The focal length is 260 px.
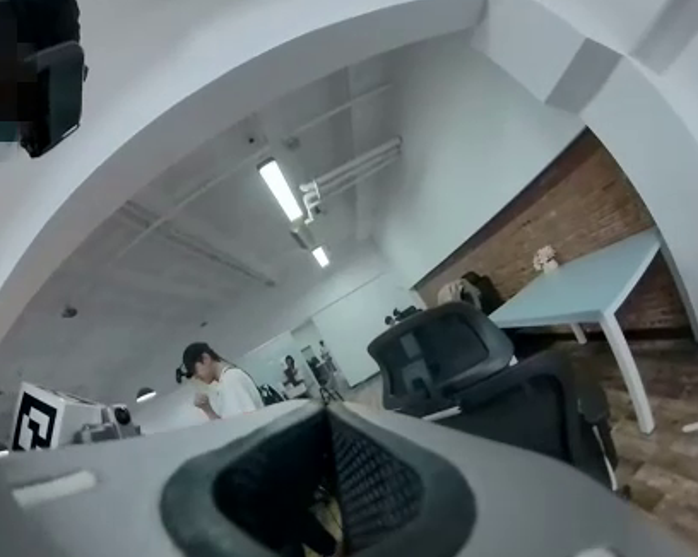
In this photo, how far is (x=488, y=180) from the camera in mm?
1998

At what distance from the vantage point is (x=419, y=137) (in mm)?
2466

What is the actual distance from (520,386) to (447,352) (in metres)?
0.17

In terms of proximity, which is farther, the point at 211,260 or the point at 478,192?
the point at 211,260

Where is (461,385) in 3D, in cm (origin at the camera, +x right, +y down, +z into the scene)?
(23.3, 21.9, 49.7)

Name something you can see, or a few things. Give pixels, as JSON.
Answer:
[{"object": "person", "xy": [228, 386]}]

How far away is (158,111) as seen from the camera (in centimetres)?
68.7

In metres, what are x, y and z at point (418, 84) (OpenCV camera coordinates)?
(0.641, -1.711, 1.956)

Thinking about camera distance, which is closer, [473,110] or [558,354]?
[558,354]

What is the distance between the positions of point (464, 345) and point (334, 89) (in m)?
2.77

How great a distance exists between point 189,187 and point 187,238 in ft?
2.83

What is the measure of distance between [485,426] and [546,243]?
2.08 meters

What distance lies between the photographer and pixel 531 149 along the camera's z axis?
1442mm

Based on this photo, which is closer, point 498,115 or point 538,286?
point 498,115

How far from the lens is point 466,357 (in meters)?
0.53

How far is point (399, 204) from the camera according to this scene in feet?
13.10

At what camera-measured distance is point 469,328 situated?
54.1 centimetres

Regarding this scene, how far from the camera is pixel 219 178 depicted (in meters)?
2.18
